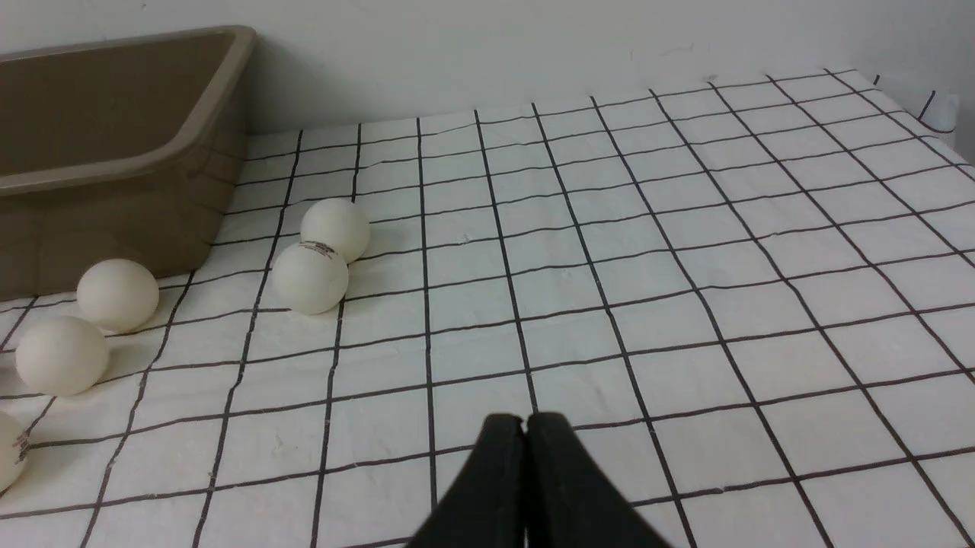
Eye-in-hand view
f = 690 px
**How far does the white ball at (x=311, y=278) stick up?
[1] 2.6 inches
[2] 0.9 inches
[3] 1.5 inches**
3

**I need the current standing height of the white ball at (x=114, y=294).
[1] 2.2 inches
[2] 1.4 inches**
2

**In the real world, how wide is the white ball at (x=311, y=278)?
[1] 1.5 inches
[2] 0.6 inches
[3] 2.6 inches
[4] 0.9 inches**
1

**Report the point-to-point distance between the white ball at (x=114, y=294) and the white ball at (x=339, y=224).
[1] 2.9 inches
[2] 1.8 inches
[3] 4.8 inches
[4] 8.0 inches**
3

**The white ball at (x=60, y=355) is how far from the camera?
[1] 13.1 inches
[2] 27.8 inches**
1

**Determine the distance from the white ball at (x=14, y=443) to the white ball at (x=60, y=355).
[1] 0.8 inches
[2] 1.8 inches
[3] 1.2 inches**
2

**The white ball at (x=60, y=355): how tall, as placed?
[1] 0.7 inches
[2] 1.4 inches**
2

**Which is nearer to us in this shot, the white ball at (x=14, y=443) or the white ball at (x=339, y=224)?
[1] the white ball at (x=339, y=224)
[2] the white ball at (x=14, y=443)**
2

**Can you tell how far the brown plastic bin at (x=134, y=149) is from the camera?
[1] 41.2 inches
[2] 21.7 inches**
2

